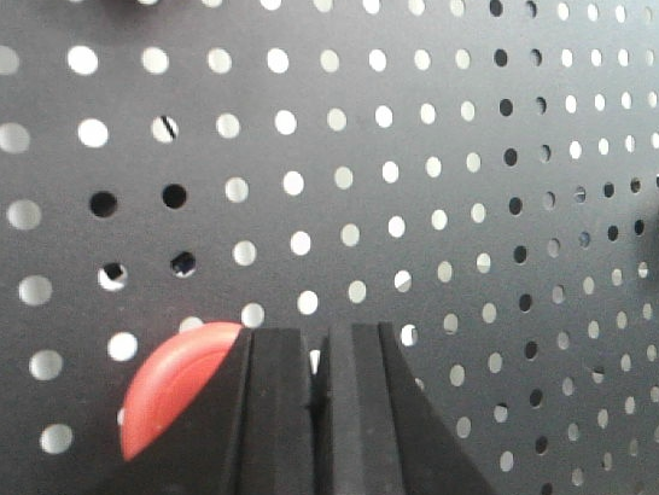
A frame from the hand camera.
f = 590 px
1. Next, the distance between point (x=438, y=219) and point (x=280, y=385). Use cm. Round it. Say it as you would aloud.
Ten centimetres
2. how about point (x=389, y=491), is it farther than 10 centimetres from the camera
No
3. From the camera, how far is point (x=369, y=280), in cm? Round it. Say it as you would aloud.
Seventeen centimetres
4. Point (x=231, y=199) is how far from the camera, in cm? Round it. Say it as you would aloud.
Fifteen centimetres
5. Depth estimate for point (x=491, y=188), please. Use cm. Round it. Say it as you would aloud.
Nineteen centimetres
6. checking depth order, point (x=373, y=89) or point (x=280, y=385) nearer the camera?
Point (x=280, y=385)
